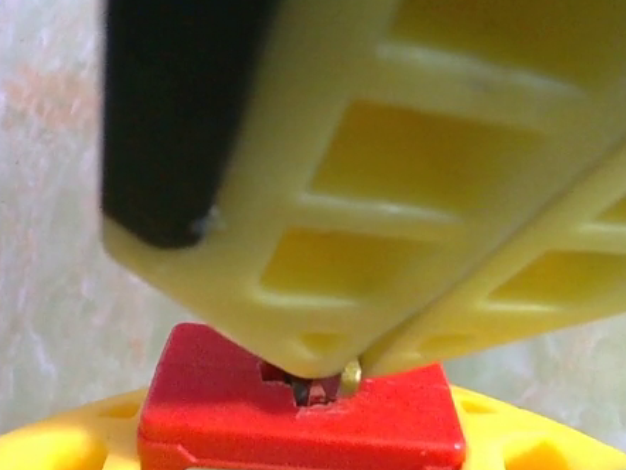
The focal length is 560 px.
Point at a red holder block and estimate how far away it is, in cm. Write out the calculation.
Location: (238, 459)
Edges: (139, 430), (461, 430)
Span in pixels = 461 - 139 = 322 px
Real span ~ 3.8 cm
Depth = focal length * real span / span in pixels = 560 * 3.8 / 322 = 6.6 cm
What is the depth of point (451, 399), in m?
0.07
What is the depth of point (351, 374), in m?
0.06
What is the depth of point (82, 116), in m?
0.36
